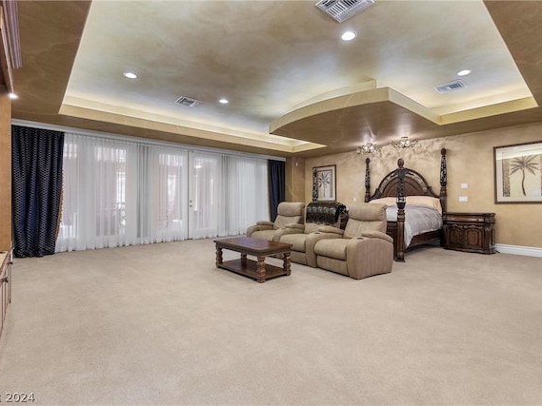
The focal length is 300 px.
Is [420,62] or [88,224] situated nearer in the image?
[420,62]

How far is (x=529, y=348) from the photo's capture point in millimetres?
1984

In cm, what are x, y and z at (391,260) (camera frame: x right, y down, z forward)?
(168, 79, 410)

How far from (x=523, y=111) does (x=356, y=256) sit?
359 cm

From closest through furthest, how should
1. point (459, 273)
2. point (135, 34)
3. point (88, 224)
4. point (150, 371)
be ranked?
point (150, 371) → point (135, 34) → point (459, 273) → point (88, 224)

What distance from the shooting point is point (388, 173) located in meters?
7.26

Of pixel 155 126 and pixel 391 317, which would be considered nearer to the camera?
pixel 391 317

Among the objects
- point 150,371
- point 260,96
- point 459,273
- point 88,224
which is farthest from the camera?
point 88,224

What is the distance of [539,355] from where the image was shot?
190 cm

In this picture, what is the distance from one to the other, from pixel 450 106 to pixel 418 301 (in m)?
4.24

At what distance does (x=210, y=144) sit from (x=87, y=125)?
2.48m

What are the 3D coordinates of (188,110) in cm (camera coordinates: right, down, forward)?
(-163, -183, 594)

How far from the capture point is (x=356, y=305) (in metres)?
2.83

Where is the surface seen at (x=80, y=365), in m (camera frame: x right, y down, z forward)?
(-1.17, 1.00, 1.87)

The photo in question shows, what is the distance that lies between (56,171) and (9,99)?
292cm

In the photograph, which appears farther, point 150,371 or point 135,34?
point 135,34

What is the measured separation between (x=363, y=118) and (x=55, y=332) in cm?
464

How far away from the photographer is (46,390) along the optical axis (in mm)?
1637

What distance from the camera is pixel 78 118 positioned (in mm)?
5108

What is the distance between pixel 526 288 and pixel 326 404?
10.5 ft

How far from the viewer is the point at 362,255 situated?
12.3 ft

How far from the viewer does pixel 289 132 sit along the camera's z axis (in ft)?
18.9

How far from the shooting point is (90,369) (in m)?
1.83
